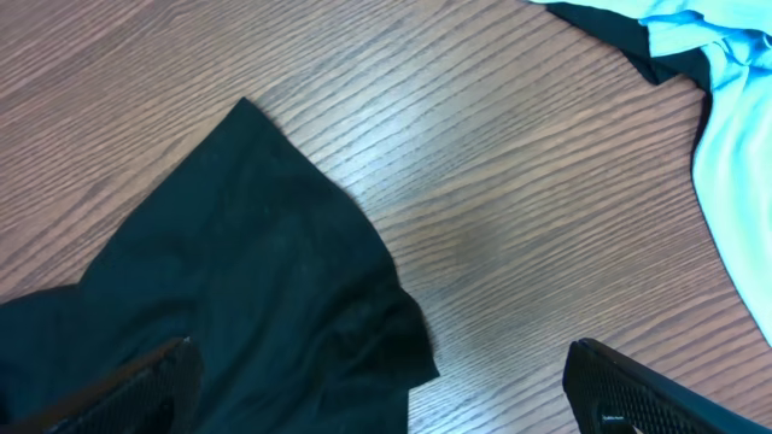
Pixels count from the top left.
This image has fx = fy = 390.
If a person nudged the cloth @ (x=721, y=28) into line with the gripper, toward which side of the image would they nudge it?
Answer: Left.
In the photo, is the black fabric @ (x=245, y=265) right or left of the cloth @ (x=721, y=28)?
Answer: Left.
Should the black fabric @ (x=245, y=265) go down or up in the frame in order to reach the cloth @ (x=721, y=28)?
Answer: Up.
